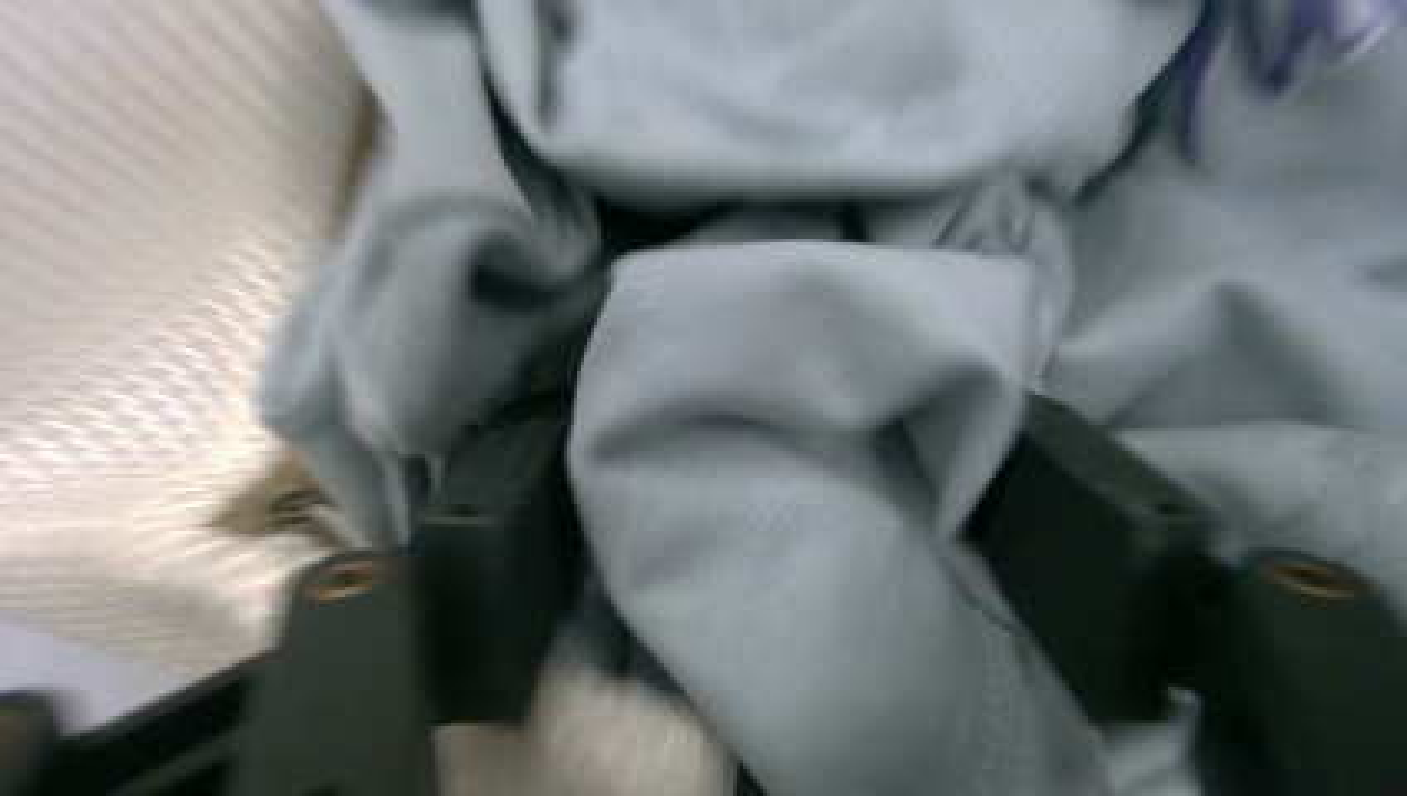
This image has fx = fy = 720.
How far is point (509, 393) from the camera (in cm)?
9.3
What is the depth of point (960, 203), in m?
0.091
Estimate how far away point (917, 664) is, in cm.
7.7
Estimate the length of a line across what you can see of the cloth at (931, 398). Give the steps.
Real size ≈ 14.6 cm
Opposite edges: (263, 398), (1392, 398)
Size in pixels = 1392 - 263 = 1129 px
